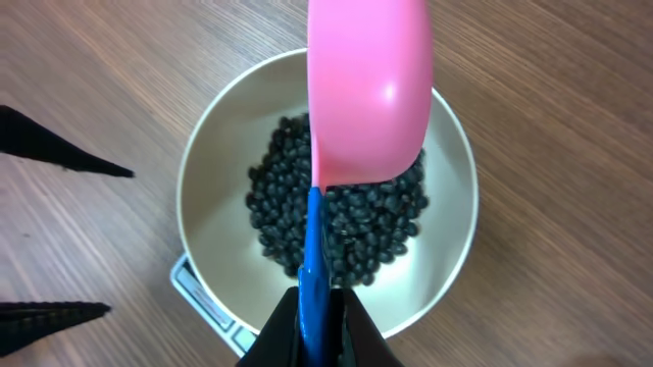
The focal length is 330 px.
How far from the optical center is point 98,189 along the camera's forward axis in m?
0.333

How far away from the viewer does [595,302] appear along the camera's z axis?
0.237 m

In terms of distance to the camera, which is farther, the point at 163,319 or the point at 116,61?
the point at 116,61

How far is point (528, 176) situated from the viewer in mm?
257

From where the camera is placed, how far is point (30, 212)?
1.139 feet

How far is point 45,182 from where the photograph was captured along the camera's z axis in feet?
1.141

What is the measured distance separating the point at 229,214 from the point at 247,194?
22 mm

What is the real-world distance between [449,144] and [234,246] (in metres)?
0.153

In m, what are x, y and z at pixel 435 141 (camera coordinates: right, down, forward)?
(0.066, -0.024, 0.194)

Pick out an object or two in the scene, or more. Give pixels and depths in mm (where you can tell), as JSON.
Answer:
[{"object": "scoop", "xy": [368, 92]}, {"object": "bowl", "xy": [204, 204], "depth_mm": 214}, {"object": "beans", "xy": [347, 224], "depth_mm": 223}]

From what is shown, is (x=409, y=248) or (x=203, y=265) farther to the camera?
(x=409, y=248)

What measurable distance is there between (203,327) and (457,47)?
330 millimetres

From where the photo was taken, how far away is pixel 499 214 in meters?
0.257

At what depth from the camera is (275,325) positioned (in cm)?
6.9

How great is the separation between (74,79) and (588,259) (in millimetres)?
509

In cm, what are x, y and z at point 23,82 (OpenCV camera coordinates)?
(-33.8, -11.4, 37.1)

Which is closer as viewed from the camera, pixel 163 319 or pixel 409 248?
pixel 409 248

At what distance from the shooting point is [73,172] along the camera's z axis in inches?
13.45
